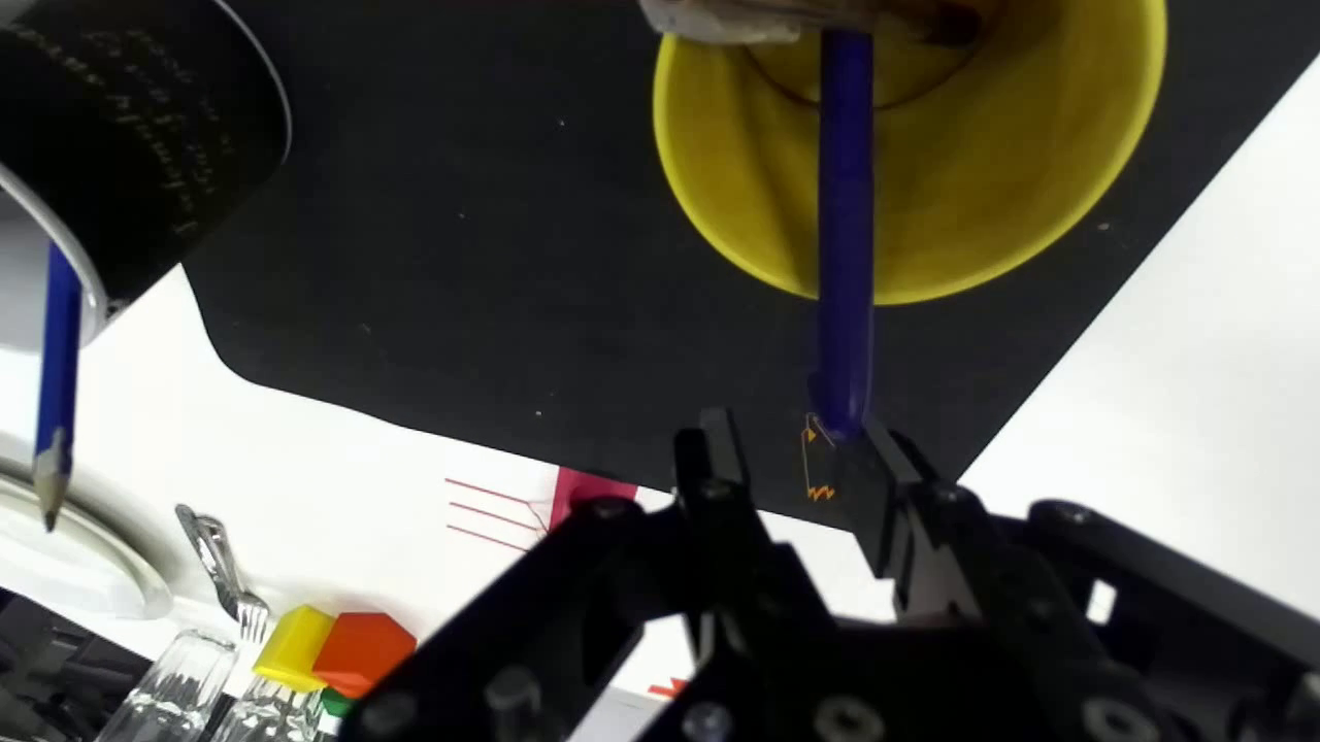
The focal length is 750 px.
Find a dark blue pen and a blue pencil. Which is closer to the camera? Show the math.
Dark blue pen: pixel (845, 226), depth ≈ 14.0 cm
Blue pencil: pixel (60, 351), depth ≈ 18.7 cm
Compare the depths: 14.0 < 18.7
Answer: dark blue pen
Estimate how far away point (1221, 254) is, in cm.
24.6
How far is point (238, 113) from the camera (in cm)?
23.8
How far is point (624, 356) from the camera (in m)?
0.326
